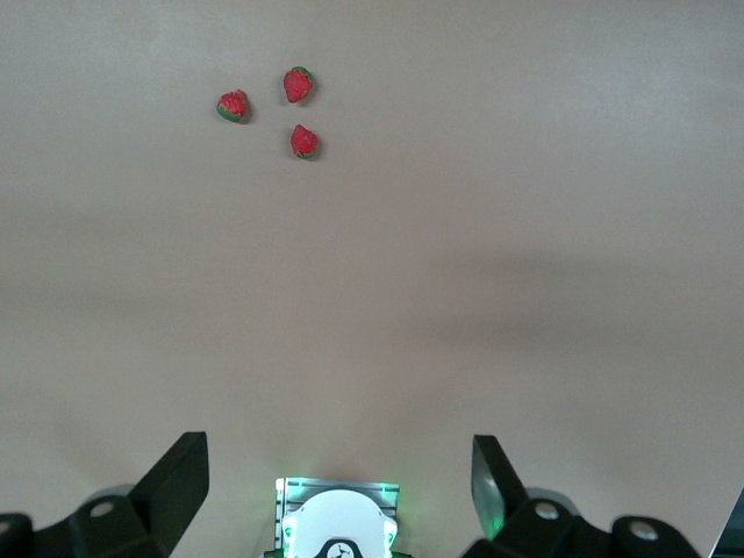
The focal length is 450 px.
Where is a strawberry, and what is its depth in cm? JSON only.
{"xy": [298, 80], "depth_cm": 50.3}
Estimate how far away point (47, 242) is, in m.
0.58
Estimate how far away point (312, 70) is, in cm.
52.5
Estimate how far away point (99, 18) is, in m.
0.50
